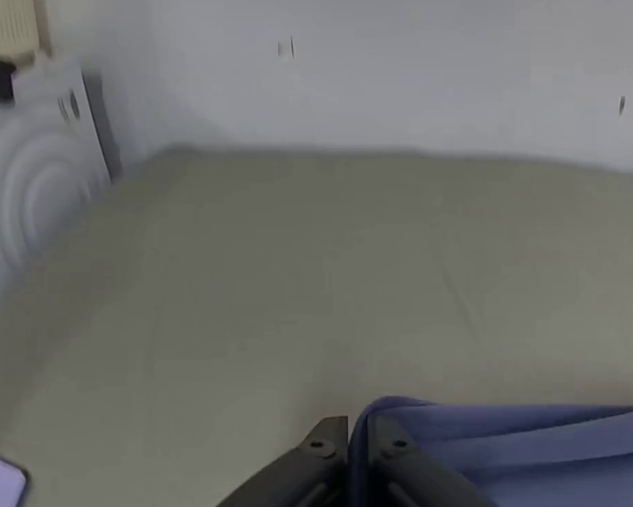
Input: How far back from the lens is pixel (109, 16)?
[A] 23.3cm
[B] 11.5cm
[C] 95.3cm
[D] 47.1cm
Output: [C]
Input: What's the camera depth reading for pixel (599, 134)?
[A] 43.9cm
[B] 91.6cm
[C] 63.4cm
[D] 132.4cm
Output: [B]
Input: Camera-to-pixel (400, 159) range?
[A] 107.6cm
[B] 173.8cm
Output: [A]
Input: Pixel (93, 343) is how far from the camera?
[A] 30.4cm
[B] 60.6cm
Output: [B]
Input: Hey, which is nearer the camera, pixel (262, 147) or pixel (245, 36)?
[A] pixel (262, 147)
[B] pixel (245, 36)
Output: [B]
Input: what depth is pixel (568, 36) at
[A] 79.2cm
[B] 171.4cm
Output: [A]
